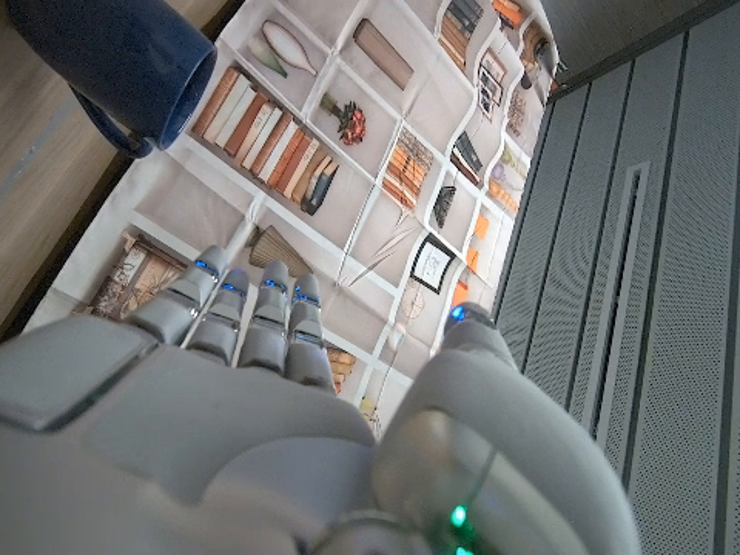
* **depth reading for point 544,130 (inches):** 89.4
* **farther of point 230,241 and point 662,80:** point 662,80
* **distant one of point 484,144, point 87,51:** point 484,144
* **range to point 686,62 (inches):** 70.2
* **point 310,170 z distance from camera (inches):** 26.2
* **distance between point 662,80 and point 87,51 (inches):** 92.7
